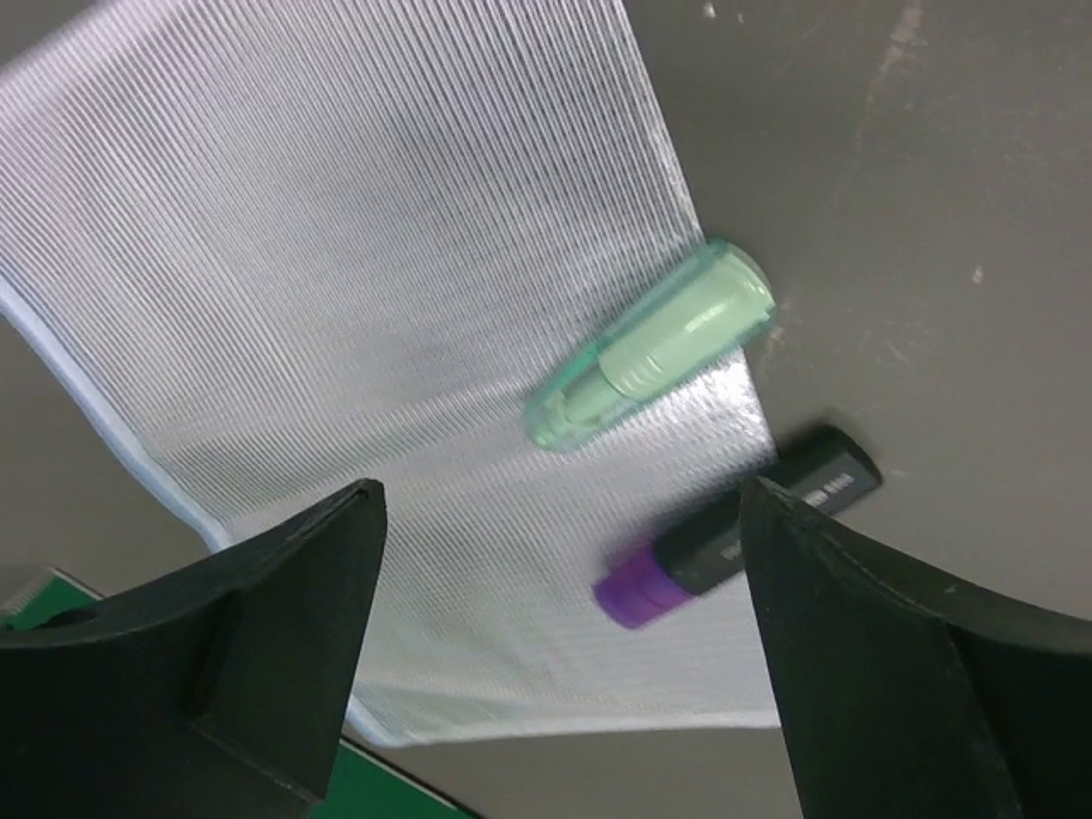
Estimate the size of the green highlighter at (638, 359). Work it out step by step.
Actual span ≈ 8.5 cm
Edges: (532, 441), (758, 267)
Span in the image = √((758 − 532)² + (441 − 267)²) = 285 px
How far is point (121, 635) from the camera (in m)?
0.066
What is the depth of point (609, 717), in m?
0.305
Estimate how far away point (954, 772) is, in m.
0.068
